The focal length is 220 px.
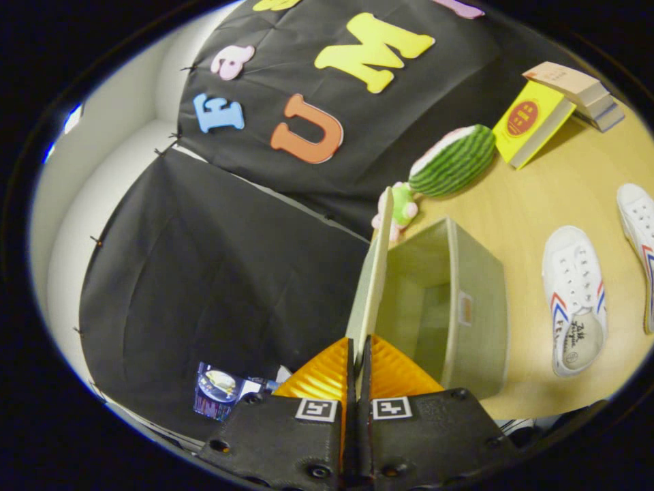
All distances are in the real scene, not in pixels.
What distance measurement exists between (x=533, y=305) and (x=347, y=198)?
39.14 inches

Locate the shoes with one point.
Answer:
(575, 300)

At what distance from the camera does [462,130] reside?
1.415 feet

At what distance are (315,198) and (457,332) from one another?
1.117m

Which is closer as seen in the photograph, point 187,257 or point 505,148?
point 505,148

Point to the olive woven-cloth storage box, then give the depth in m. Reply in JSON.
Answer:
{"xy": [460, 300], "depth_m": 0.200}

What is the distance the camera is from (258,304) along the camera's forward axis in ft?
3.499

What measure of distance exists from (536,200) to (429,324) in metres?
0.373

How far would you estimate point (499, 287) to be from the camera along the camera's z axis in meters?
0.269

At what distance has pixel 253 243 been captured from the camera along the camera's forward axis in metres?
1.114

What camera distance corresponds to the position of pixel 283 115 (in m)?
0.829

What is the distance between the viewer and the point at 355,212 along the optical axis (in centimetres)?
117.4

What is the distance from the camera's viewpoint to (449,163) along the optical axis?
1.501ft

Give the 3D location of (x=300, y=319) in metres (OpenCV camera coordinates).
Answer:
(-0.147, 0.441, 1.112)

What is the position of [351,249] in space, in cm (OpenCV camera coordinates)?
(13.6, 2.4, 125.8)

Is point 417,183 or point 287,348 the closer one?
point 417,183

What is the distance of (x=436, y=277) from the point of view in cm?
40.4

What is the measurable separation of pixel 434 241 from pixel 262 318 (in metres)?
0.988

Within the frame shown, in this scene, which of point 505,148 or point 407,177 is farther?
point 407,177

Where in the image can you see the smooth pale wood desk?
(549, 184)
